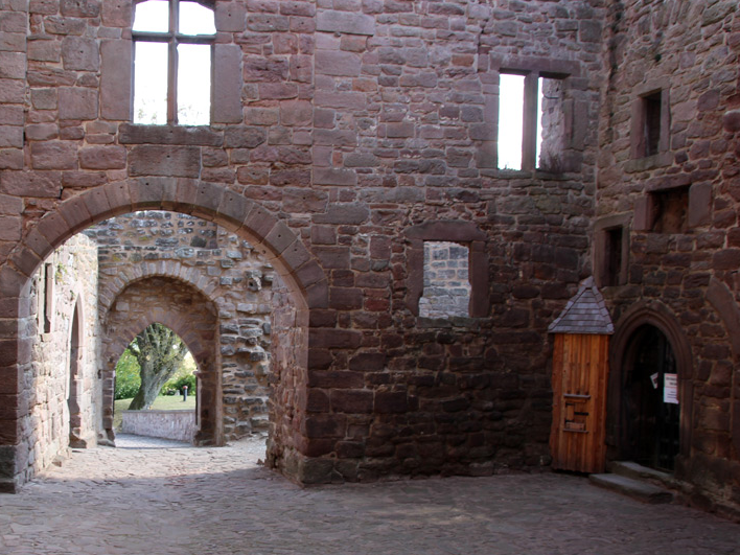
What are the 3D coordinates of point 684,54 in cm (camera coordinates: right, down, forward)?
(286, -202, 746)

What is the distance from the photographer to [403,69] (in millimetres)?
8253

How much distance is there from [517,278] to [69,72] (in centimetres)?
487

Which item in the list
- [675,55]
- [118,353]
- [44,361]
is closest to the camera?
[675,55]

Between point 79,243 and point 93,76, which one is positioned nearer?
point 93,76

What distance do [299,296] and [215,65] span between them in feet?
7.79

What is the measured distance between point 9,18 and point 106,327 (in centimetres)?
716

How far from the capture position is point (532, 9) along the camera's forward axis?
28.3 feet

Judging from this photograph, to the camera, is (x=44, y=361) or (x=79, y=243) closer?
(x=44, y=361)

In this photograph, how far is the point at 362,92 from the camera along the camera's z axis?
8158mm

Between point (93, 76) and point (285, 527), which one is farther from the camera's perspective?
point (93, 76)

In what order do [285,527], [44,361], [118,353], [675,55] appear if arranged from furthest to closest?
1. [118,353]
2. [44,361]
3. [675,55]
4. [285,527]

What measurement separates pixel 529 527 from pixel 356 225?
330cm

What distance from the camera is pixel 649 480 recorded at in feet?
25.2

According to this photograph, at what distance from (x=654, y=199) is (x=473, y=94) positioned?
2087 millimetres

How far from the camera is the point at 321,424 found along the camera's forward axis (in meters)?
7.91

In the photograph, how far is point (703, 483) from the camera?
695 cm

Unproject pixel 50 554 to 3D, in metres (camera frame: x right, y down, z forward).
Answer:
(-2.16, 1.87, 5.55)

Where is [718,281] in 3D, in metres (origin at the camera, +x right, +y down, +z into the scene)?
(2.93, 0.03, 6.91)

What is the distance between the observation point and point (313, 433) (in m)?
7.89

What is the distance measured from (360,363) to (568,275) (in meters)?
2.47

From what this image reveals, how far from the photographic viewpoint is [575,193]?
28.9 ft

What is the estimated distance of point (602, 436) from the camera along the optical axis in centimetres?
834
